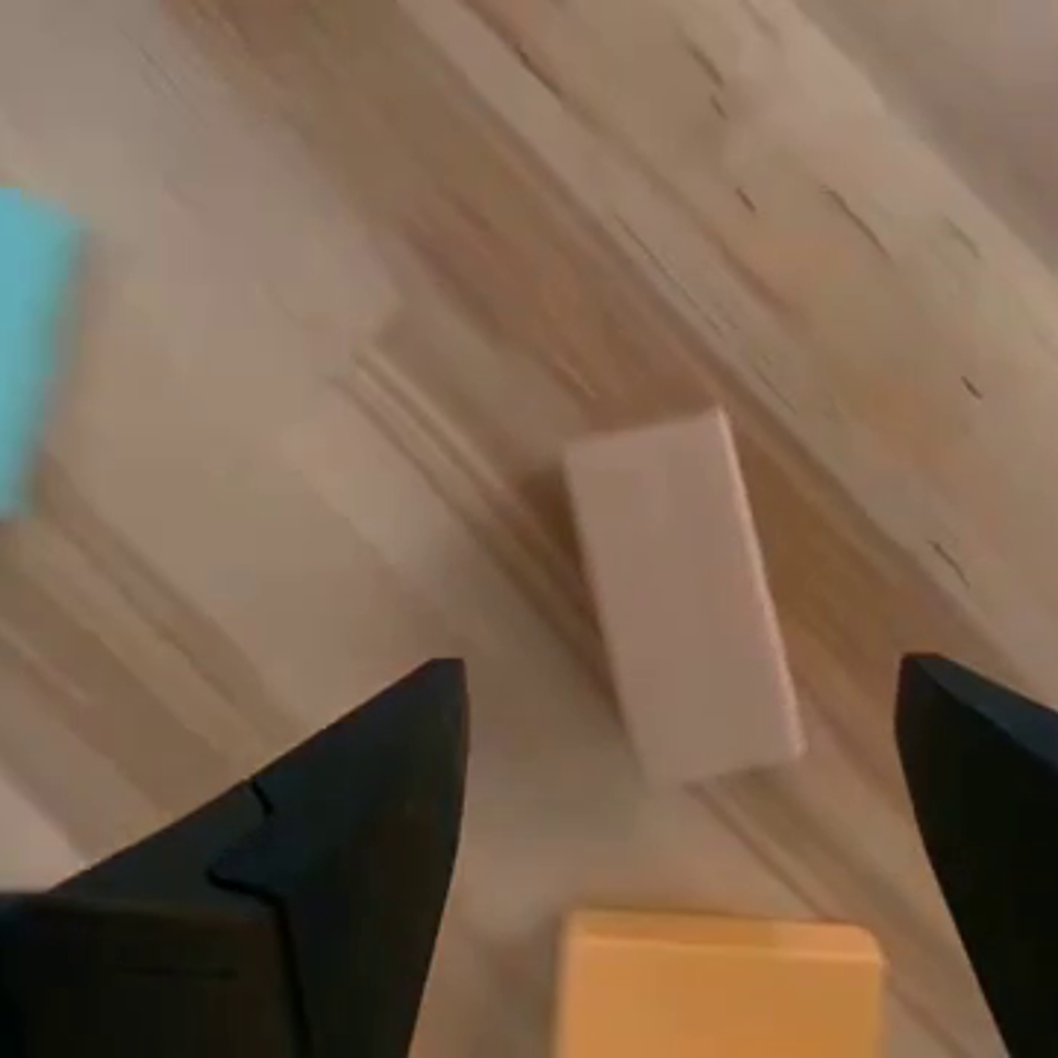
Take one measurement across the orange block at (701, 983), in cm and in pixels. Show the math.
True size ≈ 6.4 cm
Opposite edges: (559, 983), (886, 983)
Size in the image = 886 − 559 = 327 px
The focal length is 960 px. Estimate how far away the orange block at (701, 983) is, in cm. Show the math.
Depth = focal length × true size / size in the image = 960 × 6.4 / 327 = 18.8 cm
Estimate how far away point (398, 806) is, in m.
0.080
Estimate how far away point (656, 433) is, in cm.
17.0
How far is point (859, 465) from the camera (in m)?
0.195
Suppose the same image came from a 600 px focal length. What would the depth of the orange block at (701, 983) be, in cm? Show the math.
Depth = focal length × true size / size in the image = 600 × 6.4 / 327 = 11.7 cm
